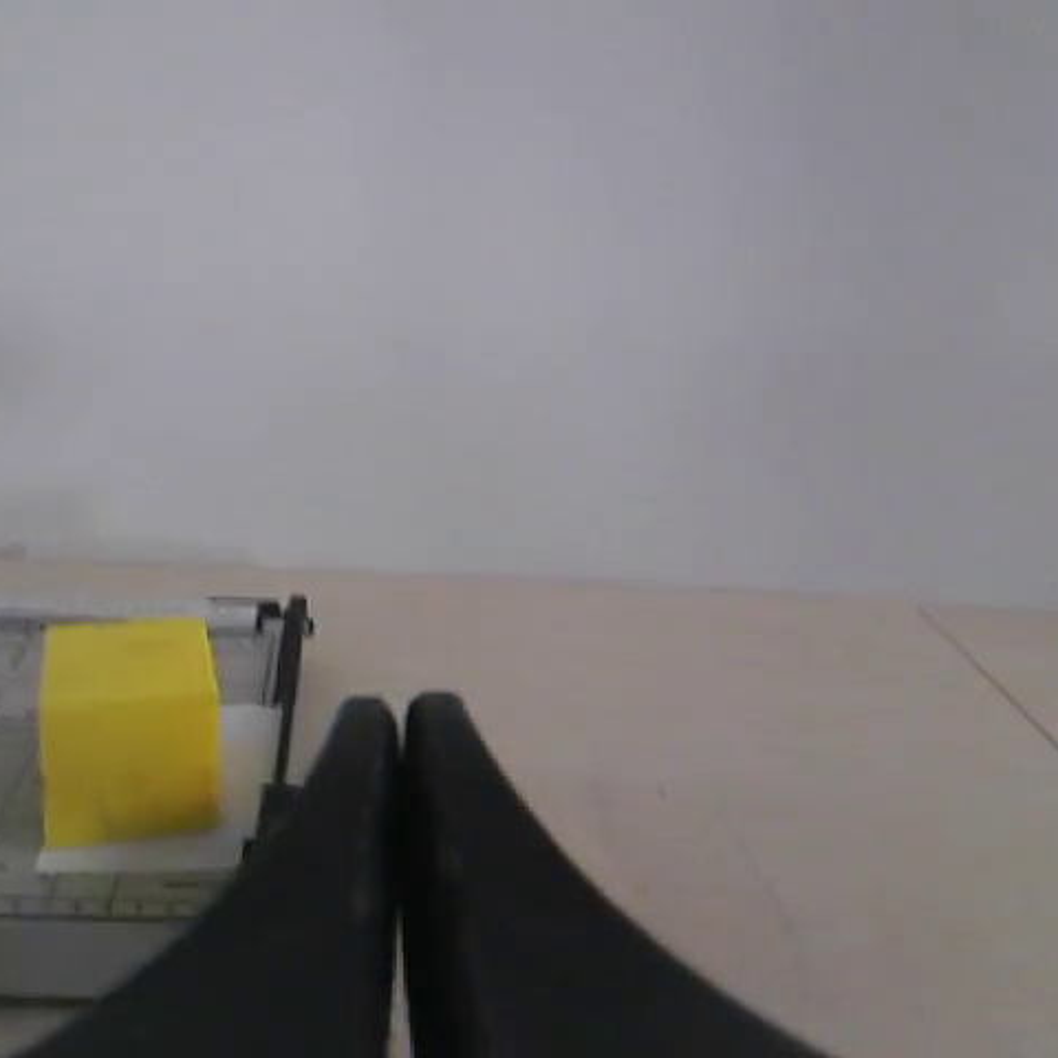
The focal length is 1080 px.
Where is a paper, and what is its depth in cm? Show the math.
Location: (128, 706)
Edge pixels: (124, 623), (135, 841)
Apparent span = sqrt((135 - 124)**2 + (841 - 623)**2) = 218 px
True span ~ 8.1 cm
Depth = focal length * true span / apparent span = 1080 * 8.1 / 218 = 40.1 cm
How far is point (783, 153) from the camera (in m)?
0.61
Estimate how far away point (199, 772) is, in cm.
39.7
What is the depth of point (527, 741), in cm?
53.8
